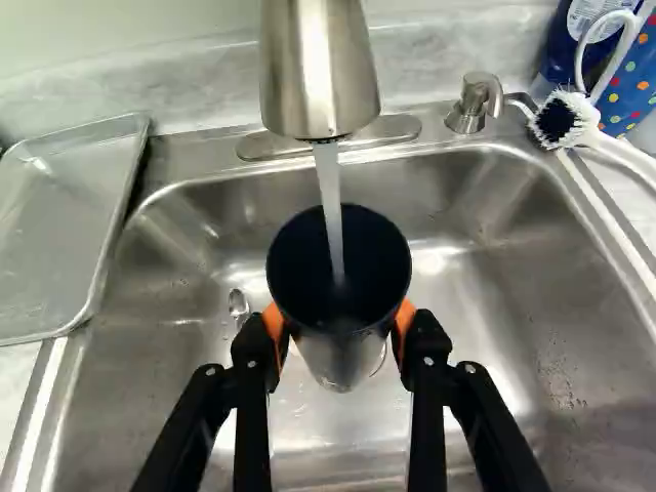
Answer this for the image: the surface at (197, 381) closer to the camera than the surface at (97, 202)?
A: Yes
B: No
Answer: A
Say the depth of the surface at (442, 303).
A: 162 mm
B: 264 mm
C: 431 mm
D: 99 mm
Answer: C
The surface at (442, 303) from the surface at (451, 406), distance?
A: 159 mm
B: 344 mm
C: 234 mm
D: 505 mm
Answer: B
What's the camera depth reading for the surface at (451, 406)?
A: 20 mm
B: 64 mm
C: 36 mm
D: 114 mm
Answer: D
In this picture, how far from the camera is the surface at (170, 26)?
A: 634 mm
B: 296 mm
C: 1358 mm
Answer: B
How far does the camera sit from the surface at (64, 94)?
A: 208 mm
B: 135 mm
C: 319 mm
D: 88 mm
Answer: C
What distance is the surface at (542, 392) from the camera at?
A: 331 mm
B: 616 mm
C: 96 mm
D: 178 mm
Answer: A
